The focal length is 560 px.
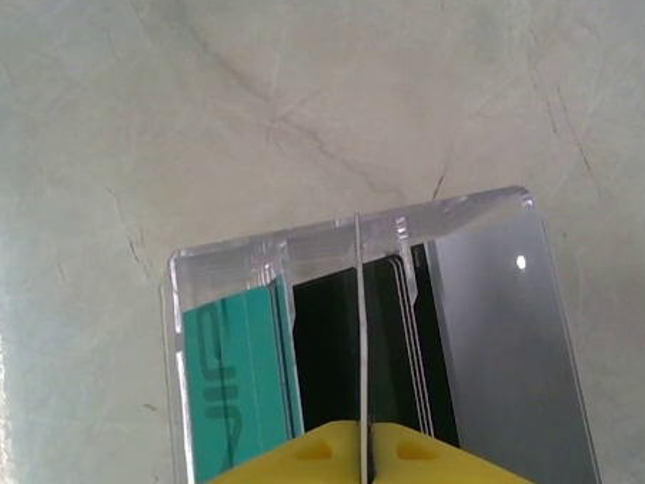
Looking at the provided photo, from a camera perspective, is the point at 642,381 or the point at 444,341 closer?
the point at 444,341

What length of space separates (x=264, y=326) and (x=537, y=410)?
7.4 centimetres

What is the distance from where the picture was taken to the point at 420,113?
0.709 ft

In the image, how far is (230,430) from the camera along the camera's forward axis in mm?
166

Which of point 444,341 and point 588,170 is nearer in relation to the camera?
point 444,341

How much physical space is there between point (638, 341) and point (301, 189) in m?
0.135

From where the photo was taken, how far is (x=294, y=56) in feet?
0.736

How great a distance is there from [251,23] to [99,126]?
0.239ft

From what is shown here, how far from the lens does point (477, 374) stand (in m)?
0.137

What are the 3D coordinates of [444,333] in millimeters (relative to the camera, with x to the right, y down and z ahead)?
(31, 23, 142)

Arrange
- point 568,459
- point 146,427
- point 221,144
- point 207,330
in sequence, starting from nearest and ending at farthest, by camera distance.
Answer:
1. point 568,459
2. point 207,330
3. point 146,427
4. point 221,144

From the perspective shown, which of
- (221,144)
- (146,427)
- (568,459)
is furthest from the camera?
(221,144)

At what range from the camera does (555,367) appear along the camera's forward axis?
13.1 centimetres

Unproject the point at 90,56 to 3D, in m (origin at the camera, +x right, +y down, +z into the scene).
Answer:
(-0.092, -0.074, 0.230)

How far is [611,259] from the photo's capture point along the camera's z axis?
200mm

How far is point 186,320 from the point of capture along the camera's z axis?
188mm

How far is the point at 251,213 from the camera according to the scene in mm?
212

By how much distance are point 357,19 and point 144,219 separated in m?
0.115

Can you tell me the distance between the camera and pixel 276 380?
0.153 meters

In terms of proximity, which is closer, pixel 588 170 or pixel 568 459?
pixel 568 459

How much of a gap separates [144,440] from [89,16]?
0.551ft

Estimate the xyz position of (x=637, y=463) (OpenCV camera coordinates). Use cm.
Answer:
(10.8, 7.6, 18.5)

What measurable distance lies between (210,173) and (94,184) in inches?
1.74
